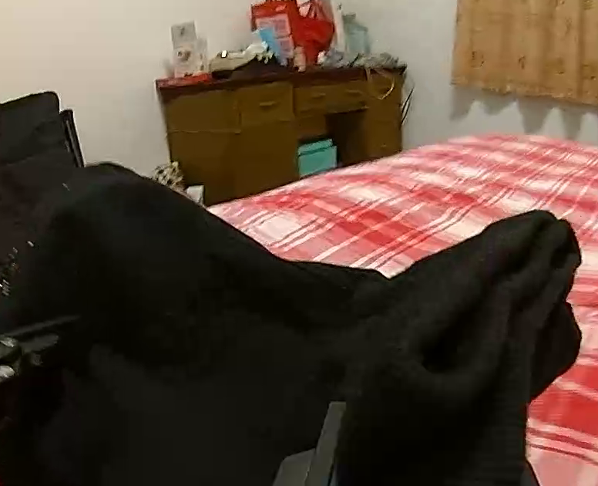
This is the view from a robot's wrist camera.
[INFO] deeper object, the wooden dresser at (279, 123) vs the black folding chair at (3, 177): the wooden dresser
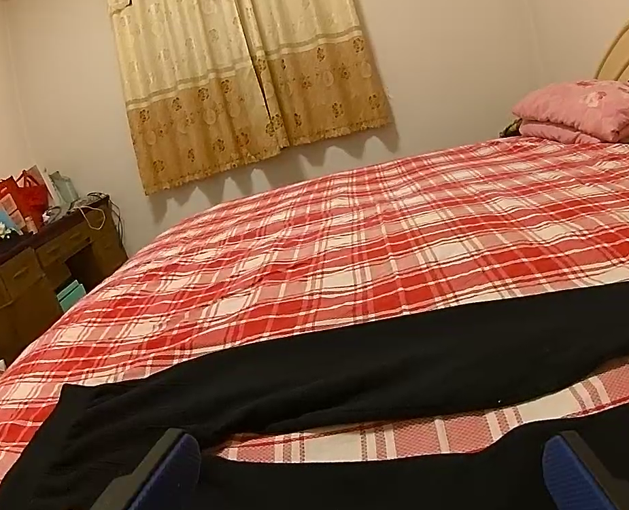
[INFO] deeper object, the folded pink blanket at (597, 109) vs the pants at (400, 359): the folded pink blanket
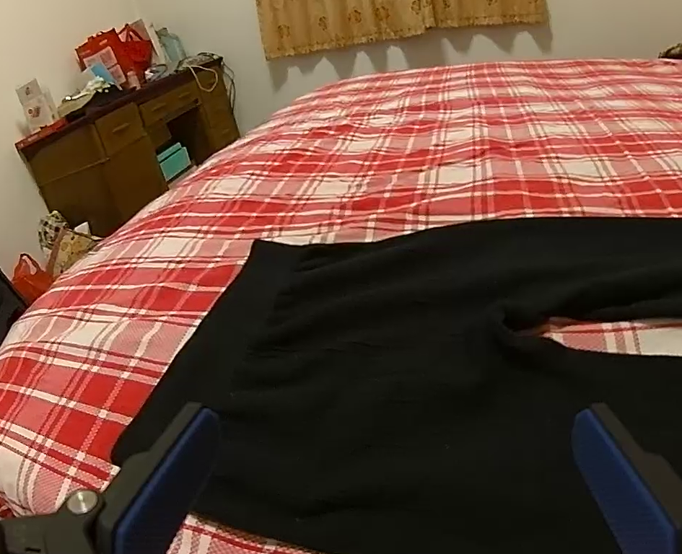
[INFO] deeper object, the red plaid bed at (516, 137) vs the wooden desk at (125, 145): the wooden desk
